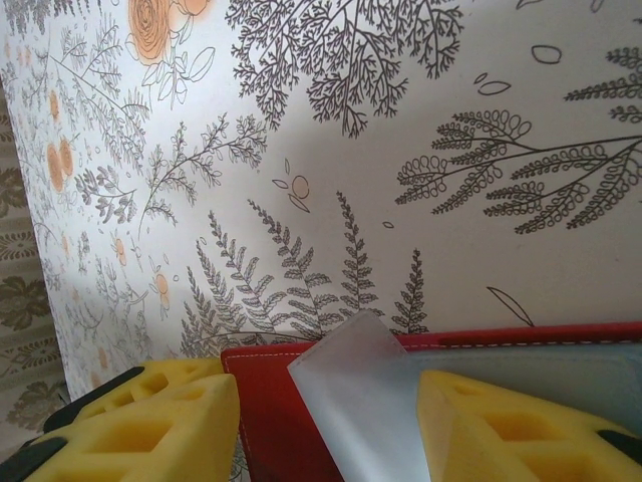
Question: Depth reading at the frosted pocket at (351, 372)? Answer in a sentence.
Answer: The estimated depth of the frosted pocket at (351, 372) from the camera is 11.4 centimeters.

Question: Estimate the distance between the camera and the spot at pixel (76, 153). Answer in a sentence.
Answer: The range from the camera to the spot at pixel (76, 153) is 27.3 centimeters.

Question: If I'm looking through this camera, how far away is the spot at pixel (44, 104)? Answer in a sentence.
Answer: Seen from the camera, the spot at pixel (44, 104) lies at a depth of 30.8 centimeters.

Question: camera to the spot at pixel (376, 119) distance pls
Answer in a sentence.
Answer: The camera sees the spot at pixel (376, 119) at a depth of 9.8 centimeters.

Question: So how far away from us is the spot at pixel (32, 402) in this picture? Answer in a sentence.
Answer: Along the camera's viewing axis, the spot at pixel (32, 402) is 49.9 centimeters out.

Question: how far the frosted pocket at (351, 372) from the spot at pixel (32, 402)
Answer in a sentence.
Answer: The spot at pixel (32, 402) lies at a distance from the frosted pocket at (351, 372) of about 56.9 centimeters.

Question: Estimate how far from the lens the spot at pixel (50, 206) is. Answer in a sentence.
Answer: In this image, the depth of the spot at pixel (50, 206) is roughly 35.7 centimeters.

Question: Does the spot at pixel (177, 331) sit beyond the 10 centimeters mark from the camera?
Answer: yes

